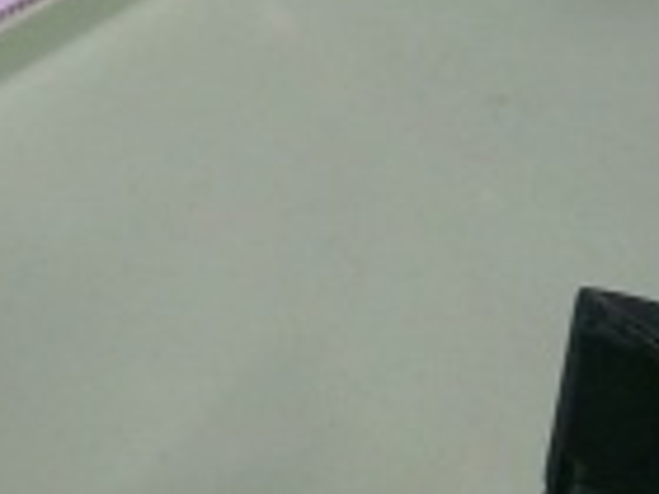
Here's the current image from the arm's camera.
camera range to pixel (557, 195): 0.268 metres.
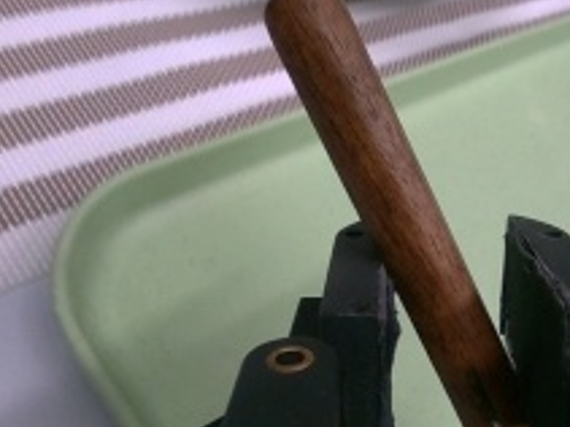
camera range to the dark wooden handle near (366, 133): 0.083 metres.
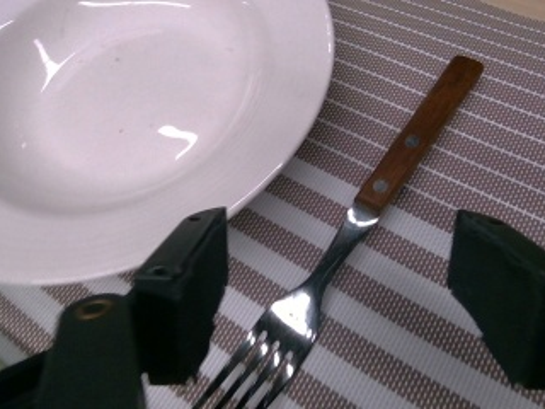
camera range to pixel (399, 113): 0.183 metres.
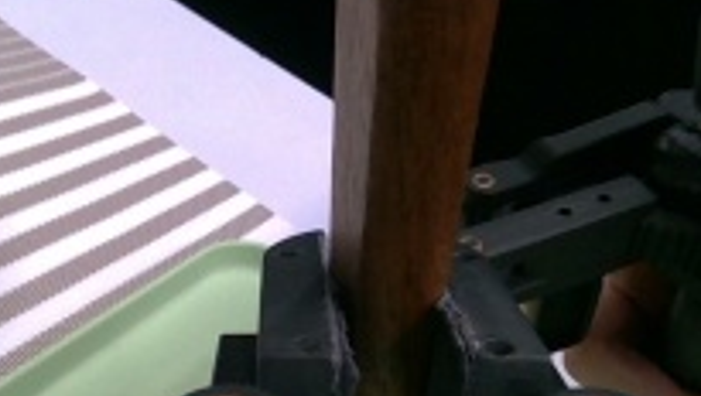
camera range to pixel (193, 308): 0.303 metres.
